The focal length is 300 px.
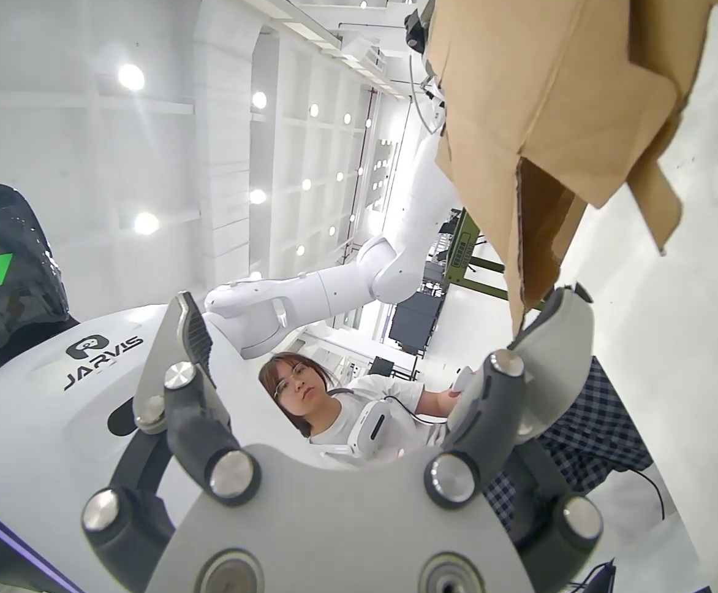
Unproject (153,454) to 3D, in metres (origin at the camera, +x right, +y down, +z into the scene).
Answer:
(-0.054, 0.041, 0.076)

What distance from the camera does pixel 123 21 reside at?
2.73 m

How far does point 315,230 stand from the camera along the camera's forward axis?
6.13 metres

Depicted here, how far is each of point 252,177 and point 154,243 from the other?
1902 millimetres

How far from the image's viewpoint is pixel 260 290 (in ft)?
1.57

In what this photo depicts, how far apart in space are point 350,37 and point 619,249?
5.91 metres

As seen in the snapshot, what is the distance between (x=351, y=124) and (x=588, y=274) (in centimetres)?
684.0

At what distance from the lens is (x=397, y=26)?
13.090ft

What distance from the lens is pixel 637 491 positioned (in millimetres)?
832

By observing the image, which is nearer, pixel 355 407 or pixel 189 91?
pixel 355 407

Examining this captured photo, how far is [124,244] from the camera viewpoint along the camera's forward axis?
140.57 inches

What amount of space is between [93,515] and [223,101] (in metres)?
5.17

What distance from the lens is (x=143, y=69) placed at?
313.1cm

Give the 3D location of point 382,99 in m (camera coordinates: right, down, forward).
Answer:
(0.524, -4.568, 6.328)

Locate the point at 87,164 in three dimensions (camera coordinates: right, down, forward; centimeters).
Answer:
(-311.4, -149.8, 300.5)

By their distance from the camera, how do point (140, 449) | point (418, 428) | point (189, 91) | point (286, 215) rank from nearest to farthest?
point (140, 449)
point (418, 428)
point (189, 91)
point (286, 215)

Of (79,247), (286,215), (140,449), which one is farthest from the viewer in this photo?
(286,215)

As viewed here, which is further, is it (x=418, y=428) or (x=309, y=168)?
(x=309, y=168)

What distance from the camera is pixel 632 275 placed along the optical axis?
12.88 inches

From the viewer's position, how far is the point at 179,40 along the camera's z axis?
3.31 m

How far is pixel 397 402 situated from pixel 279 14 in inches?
210.22

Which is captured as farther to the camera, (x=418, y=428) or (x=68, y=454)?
(x=418, y=428)

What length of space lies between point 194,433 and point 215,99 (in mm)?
5081
